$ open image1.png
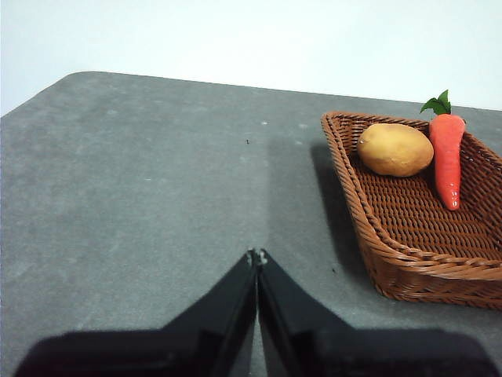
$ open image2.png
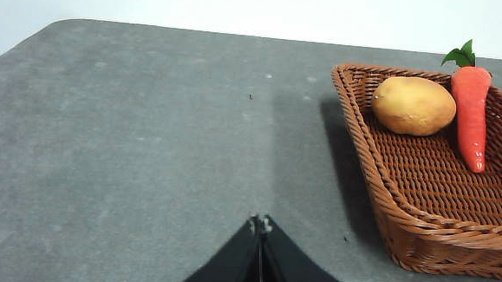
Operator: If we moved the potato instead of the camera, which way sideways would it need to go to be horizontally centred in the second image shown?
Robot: left
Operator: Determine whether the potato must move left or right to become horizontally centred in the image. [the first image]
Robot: left
